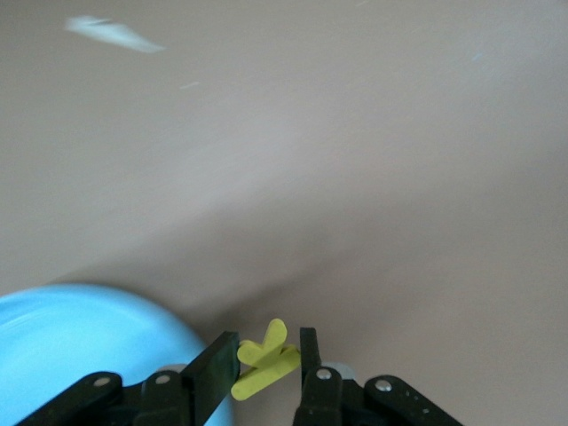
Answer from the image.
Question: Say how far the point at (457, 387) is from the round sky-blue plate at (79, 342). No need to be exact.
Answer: 28 cm

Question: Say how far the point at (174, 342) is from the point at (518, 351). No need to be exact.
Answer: 27 cm

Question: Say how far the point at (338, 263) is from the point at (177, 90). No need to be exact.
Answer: 16 cm

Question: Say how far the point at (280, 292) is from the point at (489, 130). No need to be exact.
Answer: 20 cm

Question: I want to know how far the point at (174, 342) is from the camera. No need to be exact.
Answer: 22 cm

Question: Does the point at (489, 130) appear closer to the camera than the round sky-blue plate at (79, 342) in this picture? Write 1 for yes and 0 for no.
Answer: 0

